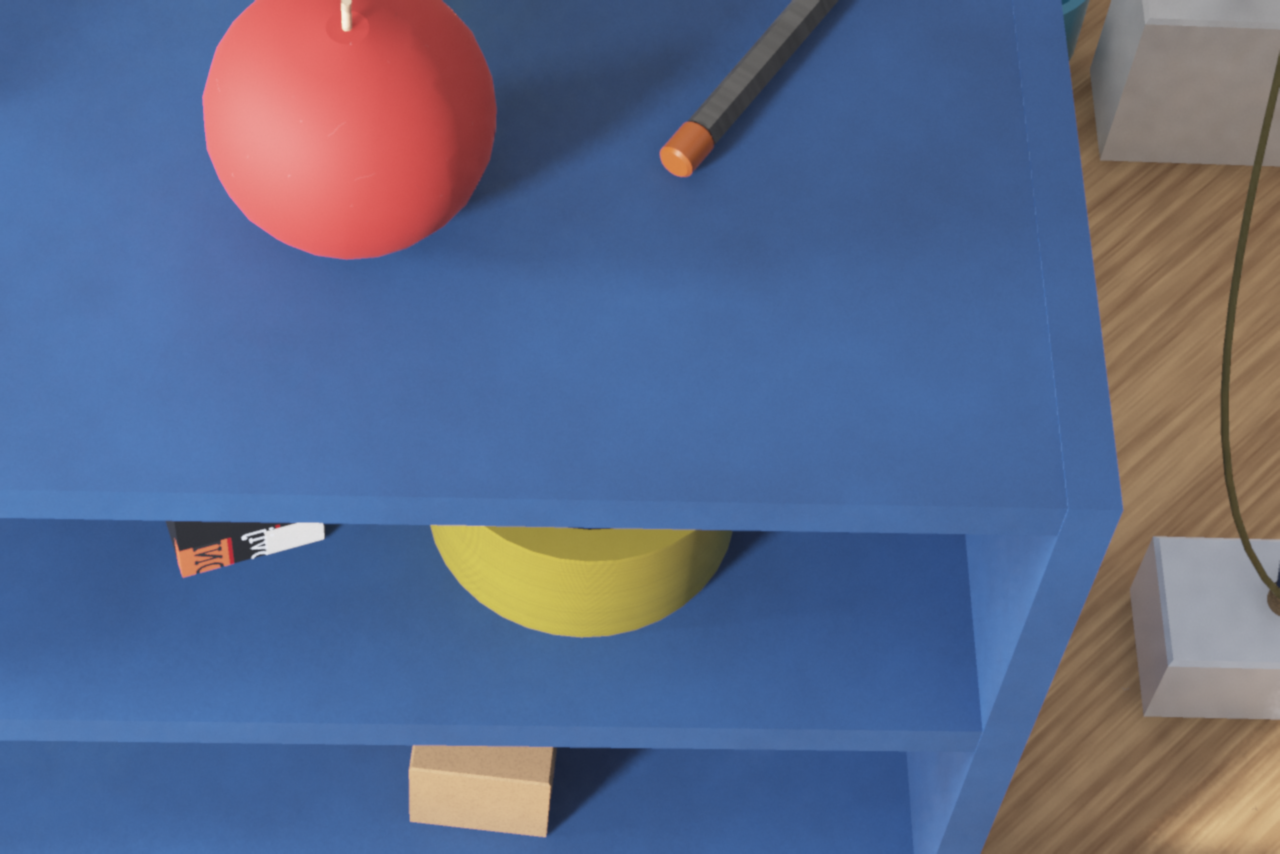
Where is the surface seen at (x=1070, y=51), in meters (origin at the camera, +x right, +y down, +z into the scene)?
(0.207, -0.180, 1.363)

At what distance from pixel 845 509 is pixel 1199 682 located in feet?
1.51

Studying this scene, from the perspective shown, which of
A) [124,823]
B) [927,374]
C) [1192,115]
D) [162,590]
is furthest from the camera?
[1192,115]

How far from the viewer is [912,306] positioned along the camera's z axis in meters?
0.78

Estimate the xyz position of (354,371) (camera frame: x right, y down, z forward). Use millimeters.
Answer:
(-76, -15, 756)

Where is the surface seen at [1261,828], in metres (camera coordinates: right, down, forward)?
(0.256, 0.165, 1.168)

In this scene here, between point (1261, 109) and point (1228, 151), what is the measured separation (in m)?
0.03

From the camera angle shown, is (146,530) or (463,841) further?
(463,841)

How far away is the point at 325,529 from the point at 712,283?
17.5cm

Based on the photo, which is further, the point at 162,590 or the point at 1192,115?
the point at 1192,115

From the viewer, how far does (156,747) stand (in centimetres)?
99.1

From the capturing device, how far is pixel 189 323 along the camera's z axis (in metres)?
0.76

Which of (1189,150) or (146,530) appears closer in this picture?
(146,530)

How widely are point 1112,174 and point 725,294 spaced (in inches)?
23.78

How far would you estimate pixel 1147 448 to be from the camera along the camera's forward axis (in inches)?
49.65

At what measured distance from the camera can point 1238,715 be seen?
1189 millimetres

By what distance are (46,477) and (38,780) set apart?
0.908ft

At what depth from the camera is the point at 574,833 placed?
983 millimetres

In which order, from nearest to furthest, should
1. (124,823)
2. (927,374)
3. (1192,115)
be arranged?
(927,374)
(124,823)
(1192,115)

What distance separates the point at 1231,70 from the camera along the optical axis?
4.216 ft

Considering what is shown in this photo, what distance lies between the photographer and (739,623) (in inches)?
34.53

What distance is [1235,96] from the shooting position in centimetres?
130.1
